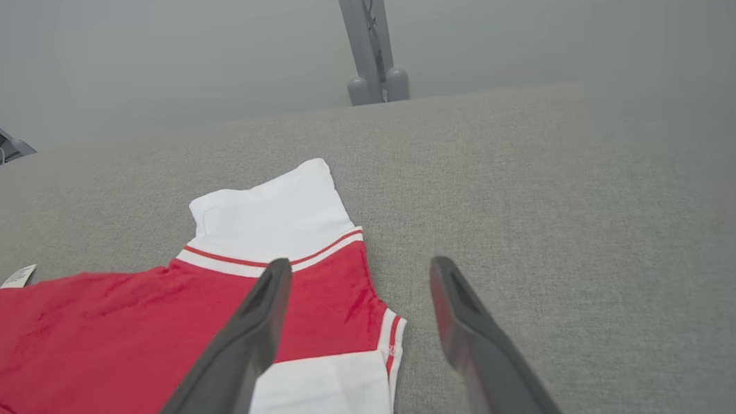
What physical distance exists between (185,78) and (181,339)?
59.9cm

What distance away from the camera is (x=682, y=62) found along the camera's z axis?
54.6 cm

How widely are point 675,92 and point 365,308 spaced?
1.051ft

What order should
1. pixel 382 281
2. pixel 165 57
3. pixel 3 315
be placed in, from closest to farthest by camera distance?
pixel 382 281 → pixel 3 315 → pixel 165 57

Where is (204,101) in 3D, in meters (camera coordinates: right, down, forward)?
(-0.329, -0.212, 0.701)

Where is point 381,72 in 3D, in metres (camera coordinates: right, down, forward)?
(0.024, -0.240, 0.644)

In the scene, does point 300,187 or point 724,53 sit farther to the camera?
point 724,53

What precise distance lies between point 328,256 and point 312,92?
0.512m

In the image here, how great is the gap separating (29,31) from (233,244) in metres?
0.718

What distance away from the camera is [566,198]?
248 millimetres

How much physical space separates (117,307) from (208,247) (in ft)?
0.267

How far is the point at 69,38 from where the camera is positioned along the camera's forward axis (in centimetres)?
62.0

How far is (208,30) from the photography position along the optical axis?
23.36 inches

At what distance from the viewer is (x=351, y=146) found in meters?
0.332

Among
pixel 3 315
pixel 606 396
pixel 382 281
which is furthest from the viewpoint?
pixel 3 315

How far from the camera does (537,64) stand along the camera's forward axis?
23.09 inches

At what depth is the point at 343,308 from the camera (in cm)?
20.7

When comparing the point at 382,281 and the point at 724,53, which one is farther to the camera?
the point at 724,53

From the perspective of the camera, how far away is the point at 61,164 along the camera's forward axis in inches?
18.01

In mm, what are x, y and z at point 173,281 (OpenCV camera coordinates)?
(-145, 55, 248)

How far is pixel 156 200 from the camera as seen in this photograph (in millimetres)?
335

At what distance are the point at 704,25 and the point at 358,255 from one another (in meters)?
0.633
